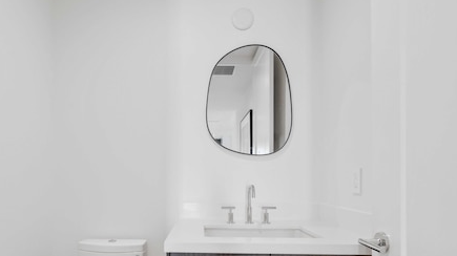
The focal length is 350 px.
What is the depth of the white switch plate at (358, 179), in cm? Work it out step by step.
Edges: (358, 168), (357, 195)
True span ≈ 11.9 cm
Span in pixels = √((358 - 357)² + (195 - 168)²) = 27 px
Depth = focal length · true span / span in pixels = 350 · 11.9 / 27 = 154.3 cm
